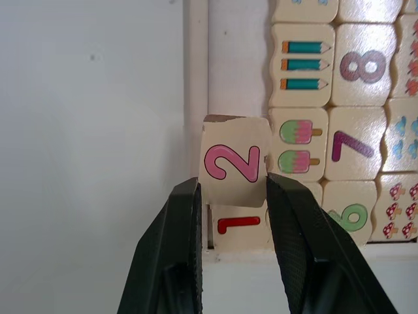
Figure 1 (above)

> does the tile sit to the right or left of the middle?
right
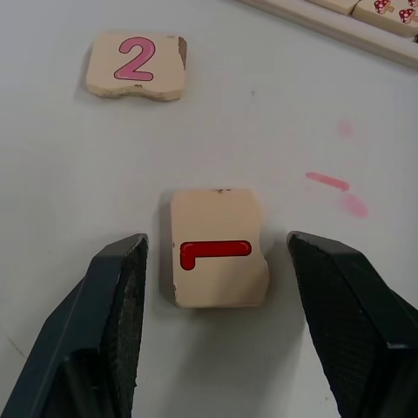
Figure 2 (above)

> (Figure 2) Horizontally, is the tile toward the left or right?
left
